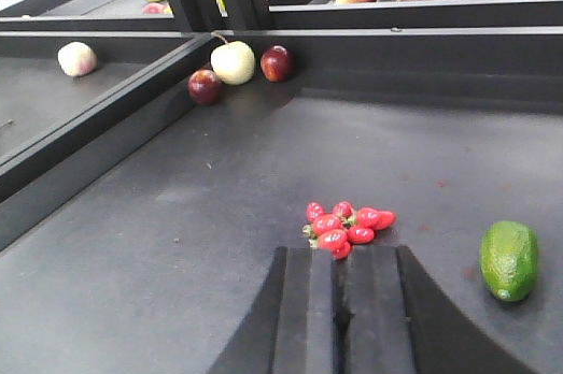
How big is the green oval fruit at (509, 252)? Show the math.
Actual size: about 7.3 cm
Endpoints: (509, 221), (509, 301)
Apparent size = 301 - 221 = 80 px
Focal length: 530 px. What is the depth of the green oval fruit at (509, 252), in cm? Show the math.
Depth = focal length * actual size / apparent size = 530 * 7.3 / 80 = 48.4 cm
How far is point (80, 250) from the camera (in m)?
0.680
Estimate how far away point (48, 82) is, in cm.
128.2
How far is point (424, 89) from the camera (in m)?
0.850
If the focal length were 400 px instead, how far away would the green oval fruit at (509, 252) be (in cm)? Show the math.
Depth = focal length * actual size / apparent size = 400 * 7.3 / 80 = 36.5 cm
